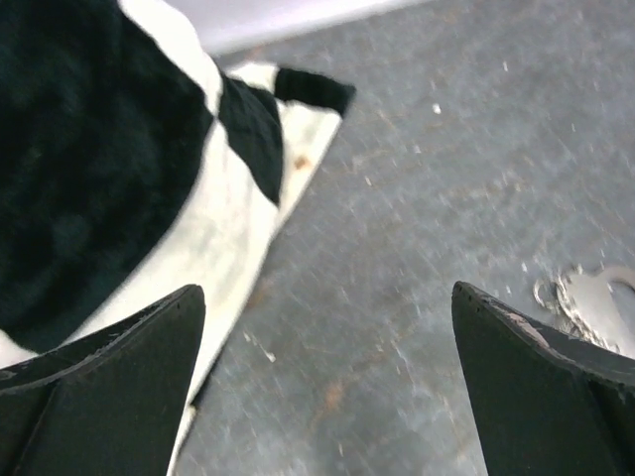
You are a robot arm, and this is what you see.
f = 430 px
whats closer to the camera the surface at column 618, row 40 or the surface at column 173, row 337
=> The surface at column 173, row 337 sits closer.
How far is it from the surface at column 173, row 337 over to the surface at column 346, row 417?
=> It's about 22.9 cm.
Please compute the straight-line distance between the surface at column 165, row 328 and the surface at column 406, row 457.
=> ~25.3 cm
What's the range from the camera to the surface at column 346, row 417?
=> Somewhere near 31.6 cm.
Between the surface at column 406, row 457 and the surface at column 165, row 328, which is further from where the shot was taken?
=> That's the surface at column 406, row 457.
